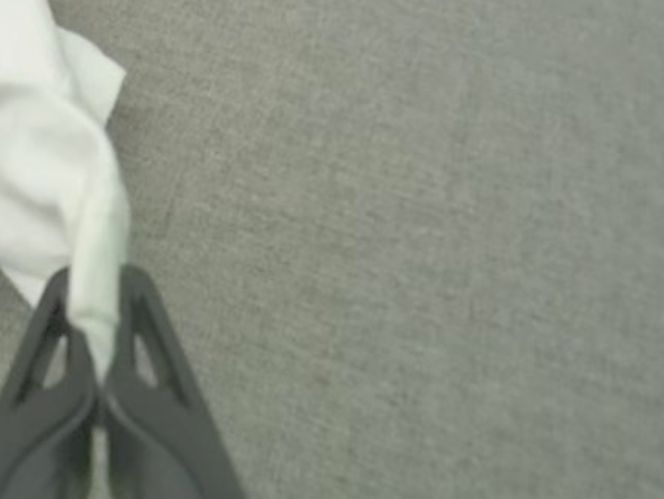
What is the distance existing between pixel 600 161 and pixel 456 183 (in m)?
0.045

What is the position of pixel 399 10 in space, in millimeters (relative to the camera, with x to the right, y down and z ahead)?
(19, -74, 253)

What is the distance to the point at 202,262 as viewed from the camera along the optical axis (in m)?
0.181

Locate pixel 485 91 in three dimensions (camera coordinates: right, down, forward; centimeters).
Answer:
(4.2, -4.6, 24.2)

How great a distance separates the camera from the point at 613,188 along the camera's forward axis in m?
0.235

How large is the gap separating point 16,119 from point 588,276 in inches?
5.77

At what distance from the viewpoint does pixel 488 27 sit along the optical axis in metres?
0.260

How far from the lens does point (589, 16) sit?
279mm

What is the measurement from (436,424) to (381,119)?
0.086 metres

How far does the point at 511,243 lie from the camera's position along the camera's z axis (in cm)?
21.4

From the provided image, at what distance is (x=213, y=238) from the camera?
186mm

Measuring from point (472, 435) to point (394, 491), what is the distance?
23 millimetres

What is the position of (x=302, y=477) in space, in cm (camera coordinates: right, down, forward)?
(-0.6, 4.8, 16.4)

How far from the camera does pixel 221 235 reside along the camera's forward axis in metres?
0.187

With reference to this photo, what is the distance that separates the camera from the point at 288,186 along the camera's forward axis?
20.1 centimetres

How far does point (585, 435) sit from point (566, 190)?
0.069m

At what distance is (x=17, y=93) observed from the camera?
141 mm
